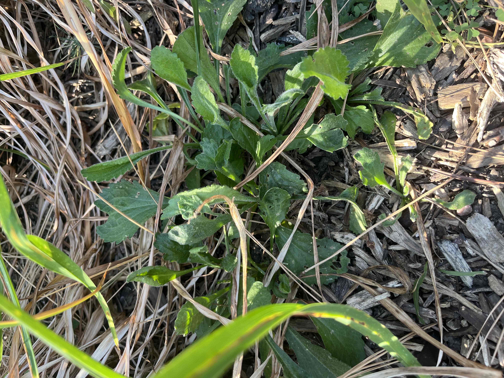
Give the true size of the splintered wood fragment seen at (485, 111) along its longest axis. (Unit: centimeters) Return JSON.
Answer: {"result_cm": 4.5}
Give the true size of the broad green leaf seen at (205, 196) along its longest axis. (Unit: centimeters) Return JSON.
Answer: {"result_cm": 6.9}
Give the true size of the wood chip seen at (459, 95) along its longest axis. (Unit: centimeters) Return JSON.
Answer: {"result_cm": 3.9}
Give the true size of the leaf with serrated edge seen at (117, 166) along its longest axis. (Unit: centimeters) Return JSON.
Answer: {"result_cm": 7.7}
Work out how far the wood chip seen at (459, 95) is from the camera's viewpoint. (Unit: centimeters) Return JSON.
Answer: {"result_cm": 31.8}
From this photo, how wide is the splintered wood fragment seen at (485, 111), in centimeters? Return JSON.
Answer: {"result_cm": 1.3}
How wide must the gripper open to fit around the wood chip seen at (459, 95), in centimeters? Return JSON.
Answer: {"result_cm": 1.7}
